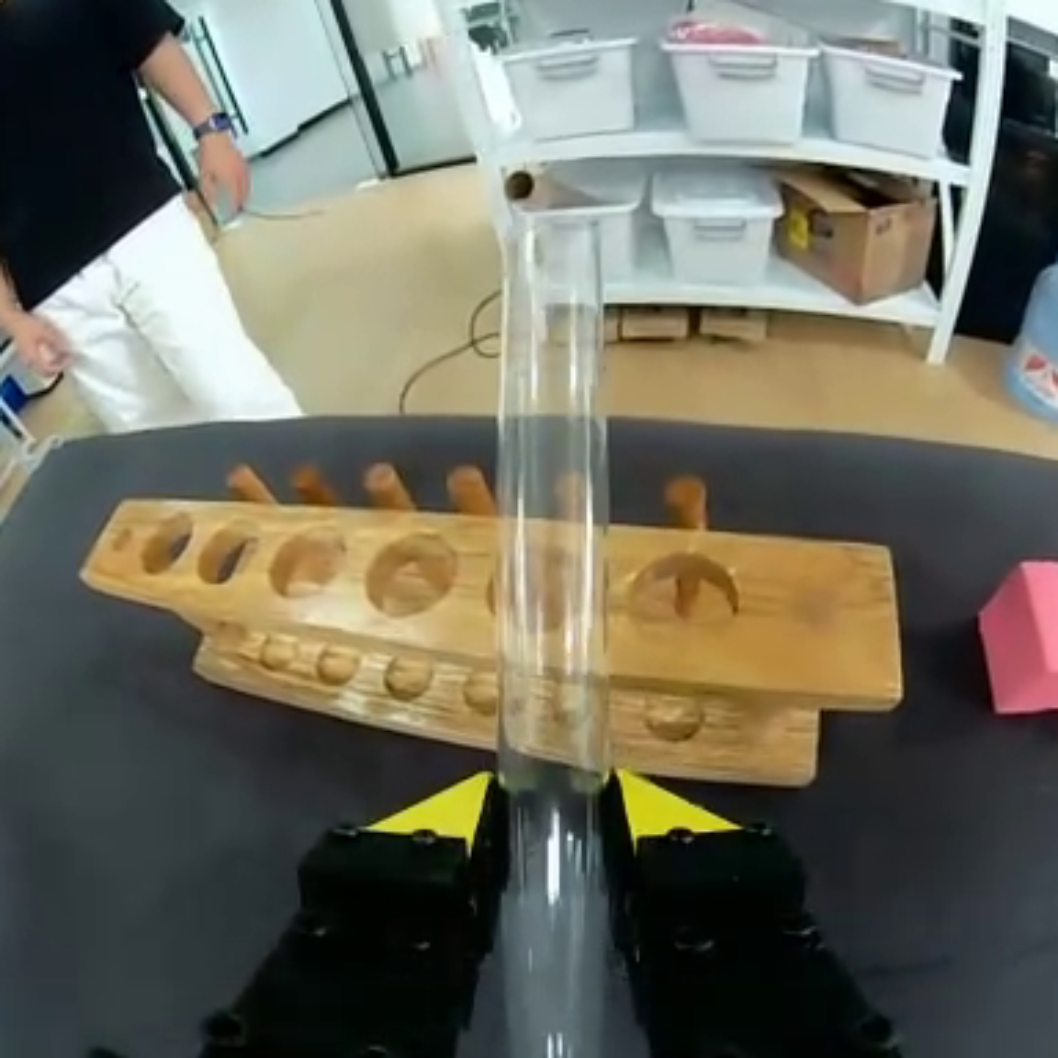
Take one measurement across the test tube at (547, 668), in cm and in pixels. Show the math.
Real size ≈ 1.8 cm
Endpoints: (500, 668), (602, 668)
Size in pixels = 602 − 500 = 102 px
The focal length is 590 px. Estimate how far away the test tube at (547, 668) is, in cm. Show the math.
Distance = focal length × real size ÷ size in pixels = 590 × 1.8 ÷ 102 = 10.4 cm
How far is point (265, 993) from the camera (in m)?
0.05
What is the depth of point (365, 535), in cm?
13.5
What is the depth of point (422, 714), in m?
0.18
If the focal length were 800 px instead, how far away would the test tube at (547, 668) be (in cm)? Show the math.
Distance = focal length × real size ÷ size in pixels = 800 × 1.8 ÷ 102 = 14.1 cm
